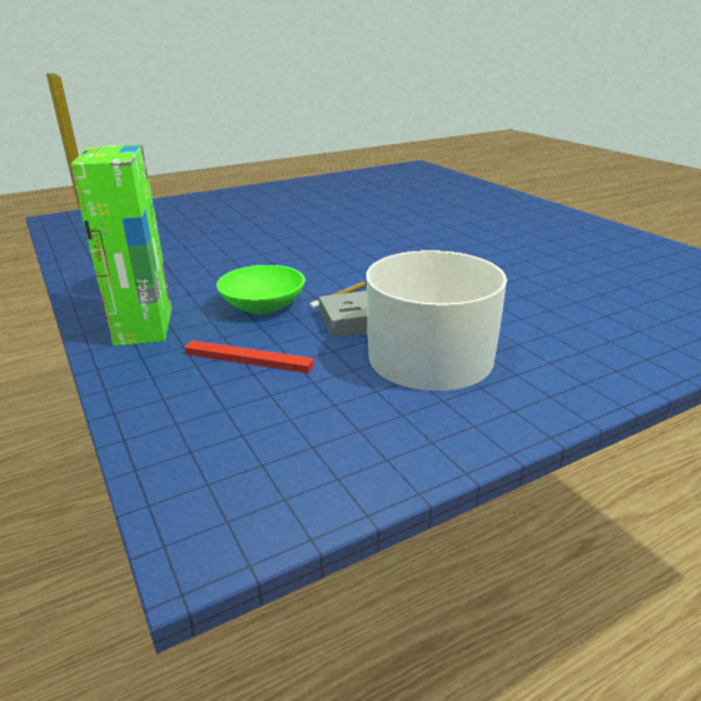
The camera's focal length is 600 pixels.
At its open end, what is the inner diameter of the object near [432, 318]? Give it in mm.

161mm

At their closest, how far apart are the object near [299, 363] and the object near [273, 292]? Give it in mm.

86mm

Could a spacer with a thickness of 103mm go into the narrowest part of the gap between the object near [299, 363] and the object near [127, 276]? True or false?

false

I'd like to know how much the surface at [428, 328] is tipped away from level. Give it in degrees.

89°

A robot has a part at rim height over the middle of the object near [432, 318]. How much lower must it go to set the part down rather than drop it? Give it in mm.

105mm

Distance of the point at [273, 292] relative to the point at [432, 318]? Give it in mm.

361mm

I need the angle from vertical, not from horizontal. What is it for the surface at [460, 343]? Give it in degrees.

1°

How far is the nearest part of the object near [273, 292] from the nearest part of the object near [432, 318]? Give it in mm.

140mm

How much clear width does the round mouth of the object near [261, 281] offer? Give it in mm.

124mm

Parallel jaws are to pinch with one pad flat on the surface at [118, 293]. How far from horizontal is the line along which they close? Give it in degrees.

0°

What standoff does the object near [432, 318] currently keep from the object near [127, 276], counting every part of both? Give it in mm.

281mm

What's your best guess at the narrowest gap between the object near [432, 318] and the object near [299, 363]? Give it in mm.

72mm

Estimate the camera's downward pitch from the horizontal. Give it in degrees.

30°

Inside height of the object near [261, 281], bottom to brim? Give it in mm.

33mm

